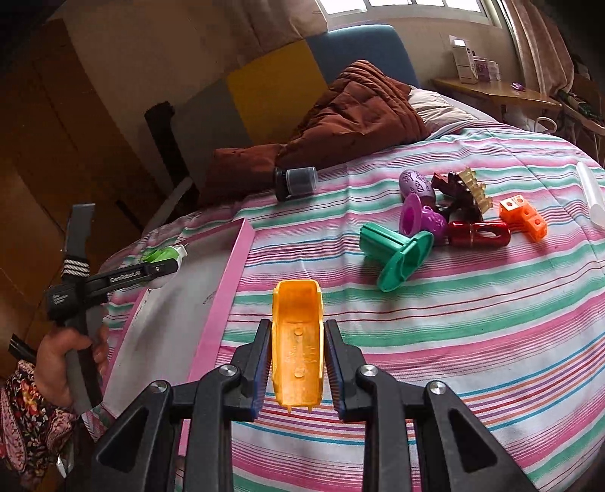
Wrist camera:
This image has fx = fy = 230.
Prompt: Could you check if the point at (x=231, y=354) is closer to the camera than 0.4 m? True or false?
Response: True.

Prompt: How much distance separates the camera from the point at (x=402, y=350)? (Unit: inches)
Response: The camera is 6.2 in from the point at (x=402, y=350).

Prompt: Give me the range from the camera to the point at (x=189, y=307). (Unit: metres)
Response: About 0.284 m from the camera.

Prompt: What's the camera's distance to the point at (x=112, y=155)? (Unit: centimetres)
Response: Looks like 99.0 cm.

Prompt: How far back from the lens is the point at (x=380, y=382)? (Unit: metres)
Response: It's 0.070 m away.

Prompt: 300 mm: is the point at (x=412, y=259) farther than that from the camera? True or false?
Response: False.

